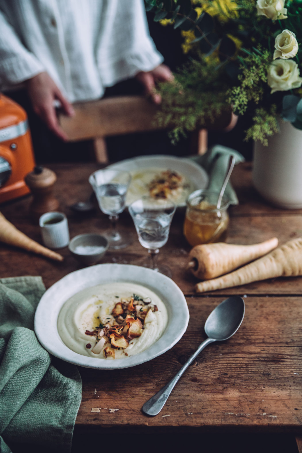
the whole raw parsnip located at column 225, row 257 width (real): 47 millimeters
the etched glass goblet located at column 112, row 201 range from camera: 878 millimeters
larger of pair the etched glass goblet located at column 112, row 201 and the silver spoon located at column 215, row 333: the silver spoon
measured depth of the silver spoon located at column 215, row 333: 700 millimeters
